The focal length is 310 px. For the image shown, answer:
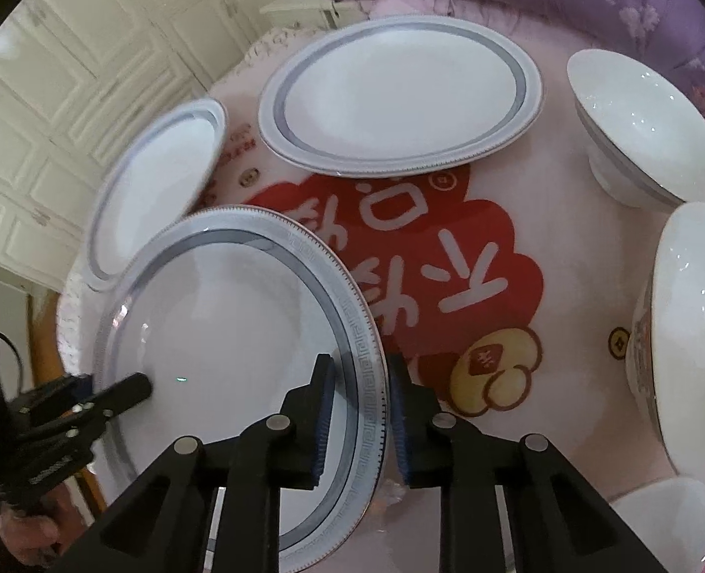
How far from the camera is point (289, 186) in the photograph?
188 millimetres

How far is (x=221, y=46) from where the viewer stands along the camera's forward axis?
1.099m

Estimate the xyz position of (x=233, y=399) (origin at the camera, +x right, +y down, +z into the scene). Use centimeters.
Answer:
(-6.4, 6.1, 14.9)

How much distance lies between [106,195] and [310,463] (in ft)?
1.064

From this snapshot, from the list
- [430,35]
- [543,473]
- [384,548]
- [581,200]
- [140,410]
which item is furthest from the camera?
[430,35]

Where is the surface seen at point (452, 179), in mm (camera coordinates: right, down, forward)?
(56, -60, 157)

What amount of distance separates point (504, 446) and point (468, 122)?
0.179m

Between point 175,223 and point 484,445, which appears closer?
point 484,445

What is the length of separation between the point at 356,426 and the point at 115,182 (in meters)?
0.322

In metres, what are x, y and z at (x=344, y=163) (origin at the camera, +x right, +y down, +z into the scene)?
(-0.004, -0.062, 0.147)

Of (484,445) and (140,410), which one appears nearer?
(484,445)

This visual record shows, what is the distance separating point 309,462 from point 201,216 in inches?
5.67

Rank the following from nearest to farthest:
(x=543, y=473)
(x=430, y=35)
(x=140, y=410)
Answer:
1. (x=543, y=473)
2. (x=140, y=410)
3. (x=430, y=35)

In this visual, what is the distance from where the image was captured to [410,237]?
0.154m

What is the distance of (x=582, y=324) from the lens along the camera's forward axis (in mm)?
115

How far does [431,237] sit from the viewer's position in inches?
5.93

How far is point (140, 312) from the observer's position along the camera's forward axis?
17.1 cm

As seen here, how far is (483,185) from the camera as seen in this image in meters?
0.150

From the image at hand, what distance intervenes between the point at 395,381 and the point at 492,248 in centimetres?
8.5

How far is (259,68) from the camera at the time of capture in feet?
0.843

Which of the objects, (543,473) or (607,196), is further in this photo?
(607,196)

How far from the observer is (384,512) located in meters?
0.117

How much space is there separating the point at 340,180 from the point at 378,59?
13.3 centimetres
